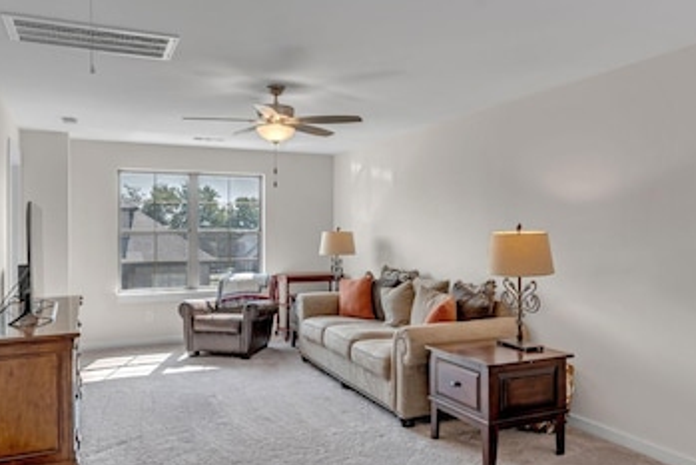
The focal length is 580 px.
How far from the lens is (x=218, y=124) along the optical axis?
18.8ft

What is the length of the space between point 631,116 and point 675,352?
145 centimetres

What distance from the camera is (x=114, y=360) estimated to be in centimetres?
602

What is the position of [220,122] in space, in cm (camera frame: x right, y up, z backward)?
(-124, 106, -566)

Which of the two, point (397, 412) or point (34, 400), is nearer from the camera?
point (34, 400)

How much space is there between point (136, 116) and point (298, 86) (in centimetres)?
190

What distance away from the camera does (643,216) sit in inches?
141

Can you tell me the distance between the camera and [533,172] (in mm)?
4408

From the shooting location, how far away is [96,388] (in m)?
4.96

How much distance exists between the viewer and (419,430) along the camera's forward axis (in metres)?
4.03

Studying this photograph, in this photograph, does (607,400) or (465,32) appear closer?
(465,32)

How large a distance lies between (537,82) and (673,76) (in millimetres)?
922

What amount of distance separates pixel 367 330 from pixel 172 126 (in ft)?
9.16

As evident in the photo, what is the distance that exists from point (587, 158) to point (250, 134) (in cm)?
339

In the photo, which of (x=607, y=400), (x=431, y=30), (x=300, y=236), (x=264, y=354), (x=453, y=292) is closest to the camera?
(x=431, y=30)

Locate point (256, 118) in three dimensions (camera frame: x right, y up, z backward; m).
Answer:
(-0.84, 1.03, -5.33)

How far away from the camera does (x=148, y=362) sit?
595cm

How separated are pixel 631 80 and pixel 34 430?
4.08 m

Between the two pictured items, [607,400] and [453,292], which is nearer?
[607,400]

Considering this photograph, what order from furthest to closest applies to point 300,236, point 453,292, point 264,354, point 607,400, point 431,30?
point 300,236 > point 264,354 > point 453,292 > point 607,400 > point 431,30

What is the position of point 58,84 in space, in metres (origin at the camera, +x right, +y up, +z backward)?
(-2.10, 1.07, -4.23)

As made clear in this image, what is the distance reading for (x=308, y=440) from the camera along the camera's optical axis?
377 cm

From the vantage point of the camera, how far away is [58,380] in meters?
3.20
